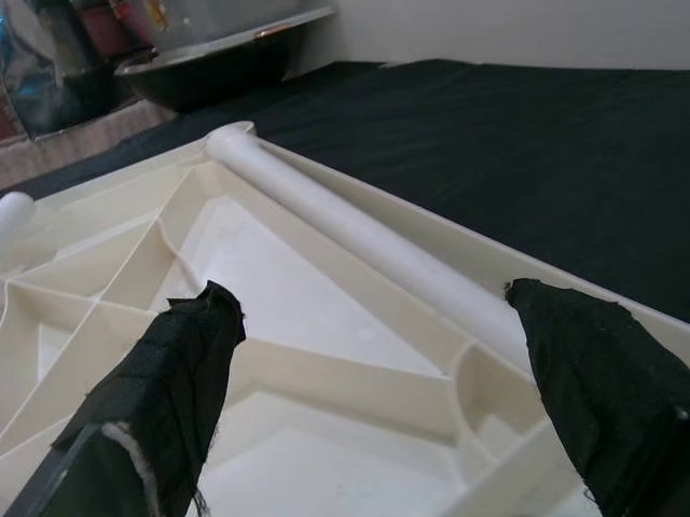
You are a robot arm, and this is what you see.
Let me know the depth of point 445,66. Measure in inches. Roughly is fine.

26

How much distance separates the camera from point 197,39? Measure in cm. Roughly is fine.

72

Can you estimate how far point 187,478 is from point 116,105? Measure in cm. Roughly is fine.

113

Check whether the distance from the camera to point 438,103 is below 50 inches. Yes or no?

yes

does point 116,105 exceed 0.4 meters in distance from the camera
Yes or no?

yes

